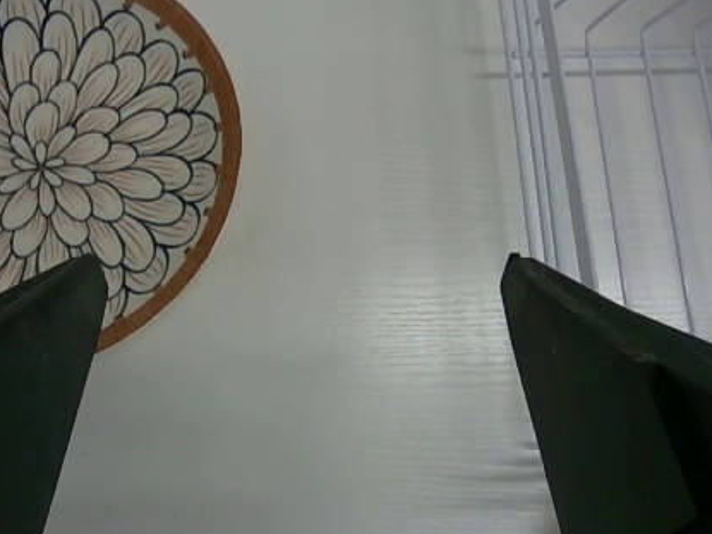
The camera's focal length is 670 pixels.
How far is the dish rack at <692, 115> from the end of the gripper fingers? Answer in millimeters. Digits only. 310
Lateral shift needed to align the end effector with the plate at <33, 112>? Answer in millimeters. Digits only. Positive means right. -143
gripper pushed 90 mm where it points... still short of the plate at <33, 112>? Yes
